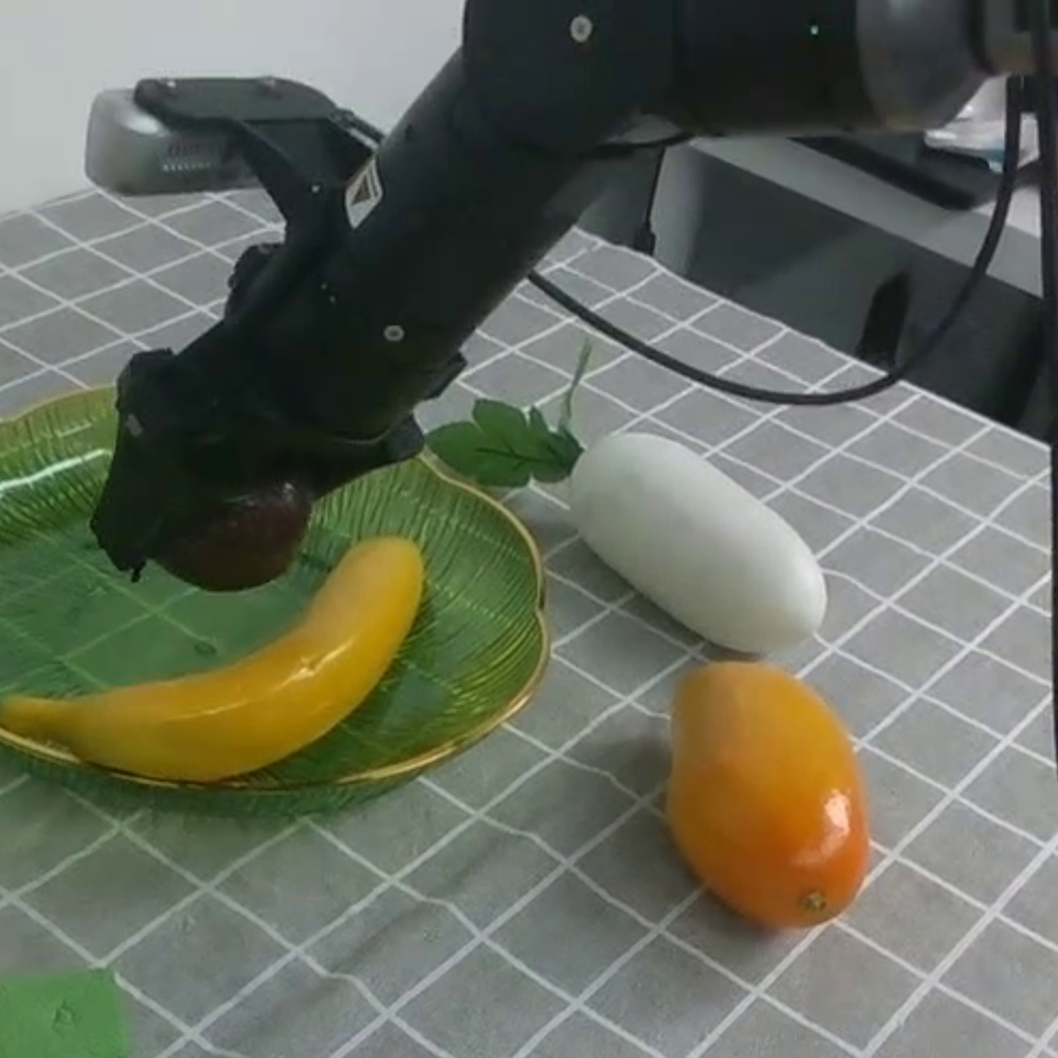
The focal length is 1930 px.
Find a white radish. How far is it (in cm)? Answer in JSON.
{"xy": [709, 553], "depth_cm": 74.7}
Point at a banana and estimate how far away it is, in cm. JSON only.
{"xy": [206, 724], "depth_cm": 62.2}
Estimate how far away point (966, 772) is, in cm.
73.6
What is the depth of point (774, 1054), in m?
0.60
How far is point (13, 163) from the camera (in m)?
0.94
